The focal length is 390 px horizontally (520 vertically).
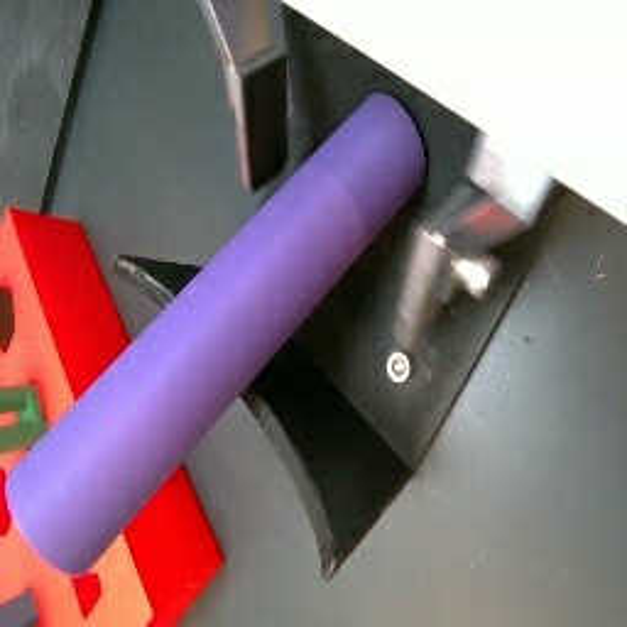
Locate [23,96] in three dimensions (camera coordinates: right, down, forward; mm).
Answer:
(-220, -128, 295)

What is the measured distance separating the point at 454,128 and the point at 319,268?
0.188ft

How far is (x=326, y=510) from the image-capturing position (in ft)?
0.37

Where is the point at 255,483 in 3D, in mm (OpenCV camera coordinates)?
(-27, 69, 210)

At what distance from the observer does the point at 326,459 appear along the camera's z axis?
0.13 m

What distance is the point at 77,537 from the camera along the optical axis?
0.10 m

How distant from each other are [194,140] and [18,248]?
13.3 cm

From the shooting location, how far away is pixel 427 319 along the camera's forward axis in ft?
0.44

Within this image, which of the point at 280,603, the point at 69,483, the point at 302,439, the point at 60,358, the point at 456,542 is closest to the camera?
the point at 69,483

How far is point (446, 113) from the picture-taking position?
0.415 ft

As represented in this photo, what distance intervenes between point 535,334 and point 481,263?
0.172ft

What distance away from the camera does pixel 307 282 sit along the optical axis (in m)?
0.12

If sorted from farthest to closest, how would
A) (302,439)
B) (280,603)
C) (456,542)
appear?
(280,603)
(456,542)
(302,439)

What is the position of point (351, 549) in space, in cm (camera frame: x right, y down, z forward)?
(1.3, 5.0, 10.9)

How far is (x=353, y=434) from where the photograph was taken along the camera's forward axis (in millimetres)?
153

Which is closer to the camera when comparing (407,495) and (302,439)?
(302,439)

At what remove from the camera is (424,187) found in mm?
150

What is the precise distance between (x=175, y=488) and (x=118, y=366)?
132mm

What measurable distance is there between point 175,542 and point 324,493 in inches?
5.09

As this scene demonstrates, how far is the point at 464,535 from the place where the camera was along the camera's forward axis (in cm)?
15.4

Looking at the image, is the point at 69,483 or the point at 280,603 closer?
the point at 69,483

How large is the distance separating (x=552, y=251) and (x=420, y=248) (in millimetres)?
59

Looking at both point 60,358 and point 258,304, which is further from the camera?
point 60,358
